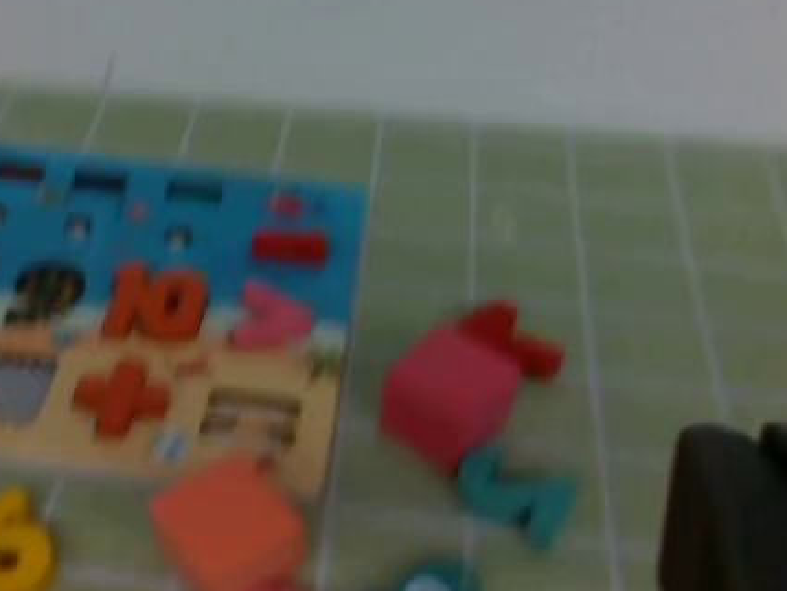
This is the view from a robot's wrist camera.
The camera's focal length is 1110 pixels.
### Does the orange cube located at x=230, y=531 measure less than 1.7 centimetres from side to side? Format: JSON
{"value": false}

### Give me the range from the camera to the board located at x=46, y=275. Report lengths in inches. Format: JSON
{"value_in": 19.1}

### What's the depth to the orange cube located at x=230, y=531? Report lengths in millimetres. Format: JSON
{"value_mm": 350}

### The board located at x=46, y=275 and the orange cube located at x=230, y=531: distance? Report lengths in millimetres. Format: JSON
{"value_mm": 176}

